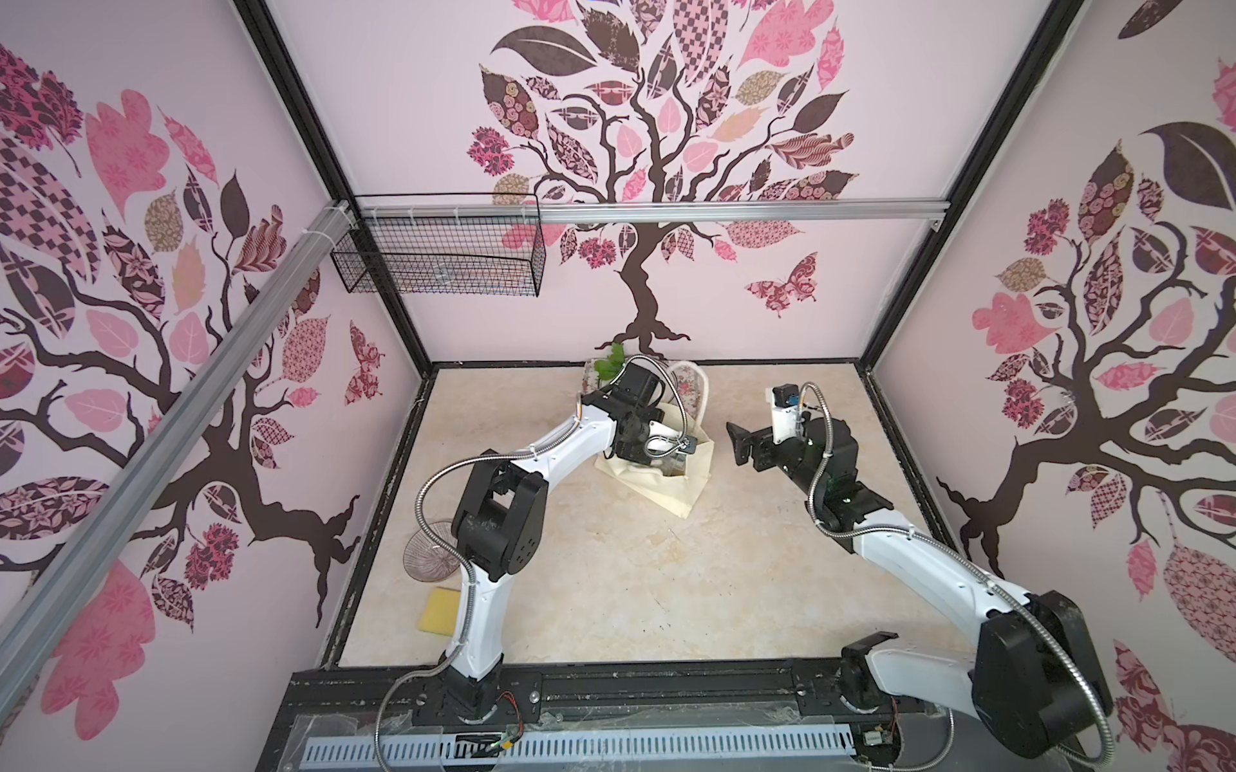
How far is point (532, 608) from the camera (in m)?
0.854
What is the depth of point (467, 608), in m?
0.589
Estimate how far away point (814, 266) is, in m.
1.089
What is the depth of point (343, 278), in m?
0.860
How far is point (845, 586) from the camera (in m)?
0.867
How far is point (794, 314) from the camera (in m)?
1.186
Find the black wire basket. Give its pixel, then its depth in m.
(464, 244), 1.084 m
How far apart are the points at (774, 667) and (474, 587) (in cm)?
52.7
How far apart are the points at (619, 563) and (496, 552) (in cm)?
40.8
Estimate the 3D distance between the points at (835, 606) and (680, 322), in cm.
71.8
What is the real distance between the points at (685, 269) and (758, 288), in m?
0.189
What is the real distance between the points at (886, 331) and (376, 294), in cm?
121.1
